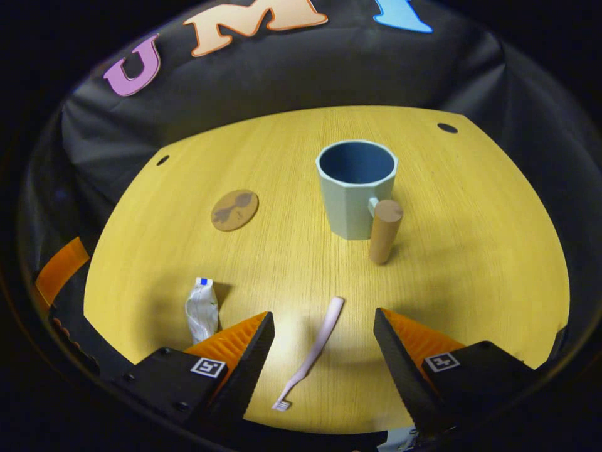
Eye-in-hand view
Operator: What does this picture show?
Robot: It shows a wooden tabletop with a mug, a toothbrush, a round coaster and a crumpled white item on it, seen from above a two-fingered gripper.
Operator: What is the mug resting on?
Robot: The mug is on the wooden table.
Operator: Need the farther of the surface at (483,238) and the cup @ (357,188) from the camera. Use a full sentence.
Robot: Of the surface at (483,238) and the cup @ (357,188), the camera is farther from the surface at (483,238).
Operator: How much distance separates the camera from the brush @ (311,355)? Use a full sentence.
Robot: In this image, the depth of the brush @ (311,355) is roughly 165 millimetres.
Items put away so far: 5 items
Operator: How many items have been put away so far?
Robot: 5 items
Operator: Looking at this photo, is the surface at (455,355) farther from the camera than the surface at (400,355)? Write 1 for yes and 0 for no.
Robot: 0
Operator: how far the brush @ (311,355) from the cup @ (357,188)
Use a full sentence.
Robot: As the crow flies, the brush @ (311,355) to the cup @ (357,188) is 188 millimetres.
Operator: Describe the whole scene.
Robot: A light blue mug with a wooden handle stands on a yellowish wooden table, along with a round brown coaster, a pale pink toothbrush and a small white tube-like item with a blue end. Black and orange gripper fingers reach in from the bottom. Behind the table is a dark covering with colourful letters on it.
